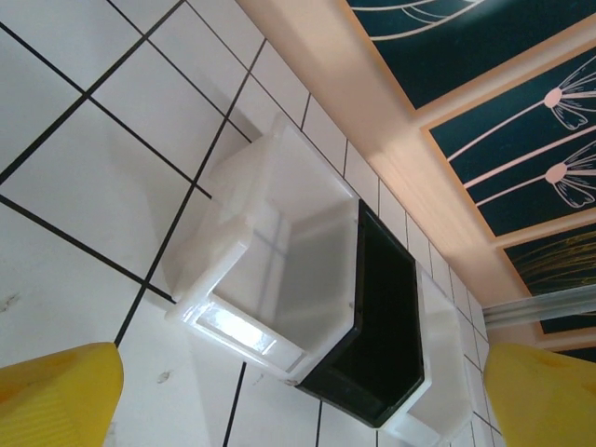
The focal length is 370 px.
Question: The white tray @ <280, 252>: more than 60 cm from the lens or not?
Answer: No.

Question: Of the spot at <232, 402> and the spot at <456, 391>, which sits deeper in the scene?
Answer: The spot at <456, 391>.

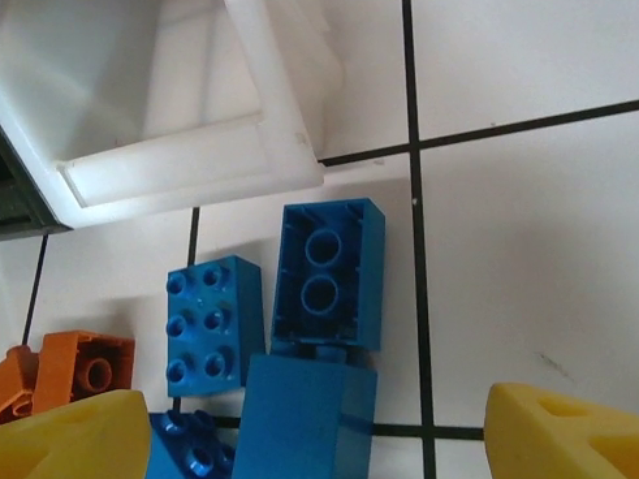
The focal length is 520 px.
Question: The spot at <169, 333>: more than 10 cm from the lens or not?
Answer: Yes.

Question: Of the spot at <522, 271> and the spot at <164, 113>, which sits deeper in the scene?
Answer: The spot at <164, 113>.

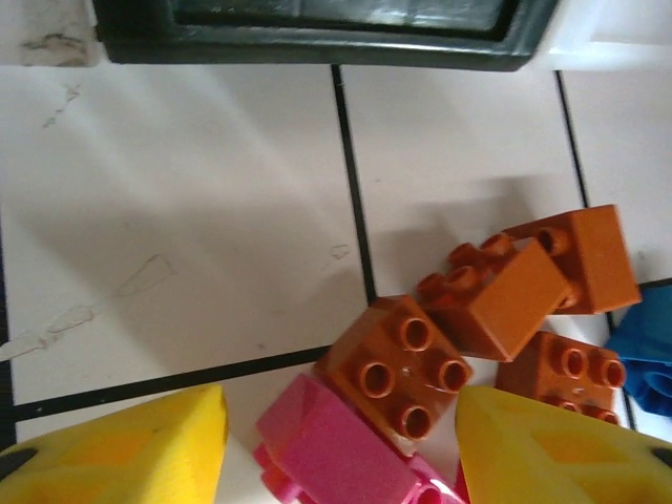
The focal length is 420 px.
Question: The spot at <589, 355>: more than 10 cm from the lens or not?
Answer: Yes.

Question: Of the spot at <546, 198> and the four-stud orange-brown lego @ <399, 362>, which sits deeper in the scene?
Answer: The spot at <546, 198>.

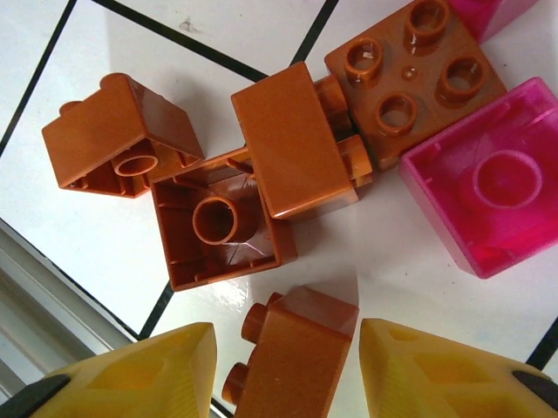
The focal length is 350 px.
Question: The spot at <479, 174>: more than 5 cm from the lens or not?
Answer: Yes.

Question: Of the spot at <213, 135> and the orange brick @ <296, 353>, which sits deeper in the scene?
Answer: The spot at <213, 135>.

